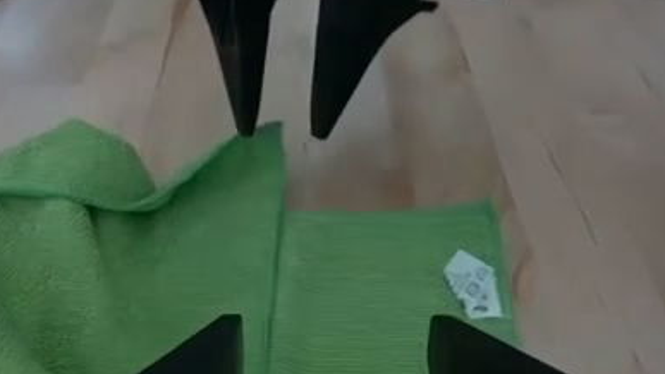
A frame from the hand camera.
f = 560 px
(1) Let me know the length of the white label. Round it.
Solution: 3 centimetres
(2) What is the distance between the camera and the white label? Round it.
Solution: 23 centimetres
